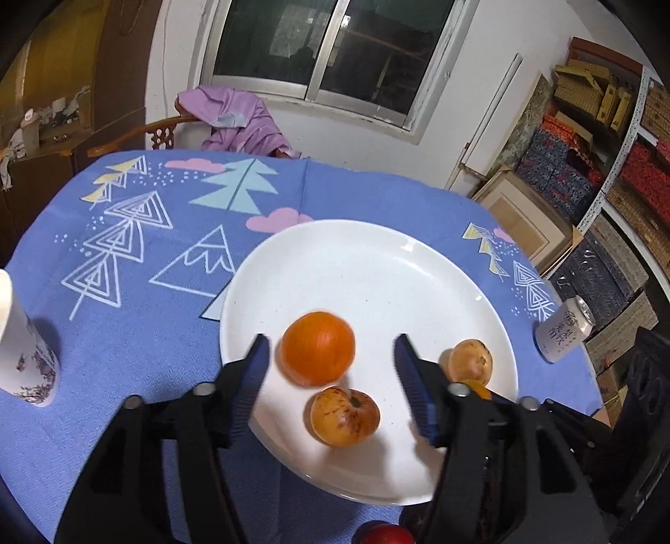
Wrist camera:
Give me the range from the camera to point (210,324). 18.0cm
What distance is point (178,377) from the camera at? 14.4cm
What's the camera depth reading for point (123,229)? 20.9cm
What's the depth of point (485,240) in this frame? 40.1cm
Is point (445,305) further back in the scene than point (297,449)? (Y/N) Y
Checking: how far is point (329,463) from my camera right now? 11.8cm
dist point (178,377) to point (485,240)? 48.0cm
